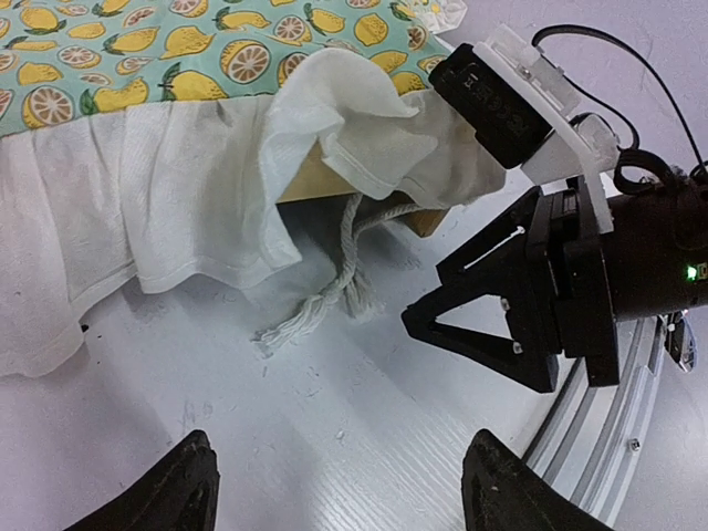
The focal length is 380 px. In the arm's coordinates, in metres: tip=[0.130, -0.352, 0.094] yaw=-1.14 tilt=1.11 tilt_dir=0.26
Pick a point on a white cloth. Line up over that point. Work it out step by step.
White cloth: at (160, 193)
Going straight down, the gripper lands at: (285, 474)
Gap right in the image ~ -0.066 m
Gap up in the image ~ 0.074 m
Image right, in the arm's axes = (cos(yaw), sin(yaw)) = (cos(-1.14), sin(-1.14)) = (0.418, -0.909)
Image up, in the arm's axes = (-sin(yaw), cos(yaw)) = (0.909, 0.418)
Move = gap right * image right + gap up * image up = -0.066 * (0.418, -0.909) + 0.074 * (0.909, 0.418) = (0.040, 0.091) m
Goal = tip + move = (0.130, -0.352) + (0.040, 0.091) = (0.170, -0.261) m
Length of the move = sqrt(0.040**2 + 0.091**2) = 0.099 m
Already lined up (within 0.02 m)? 0.099 >= 0.02, so no
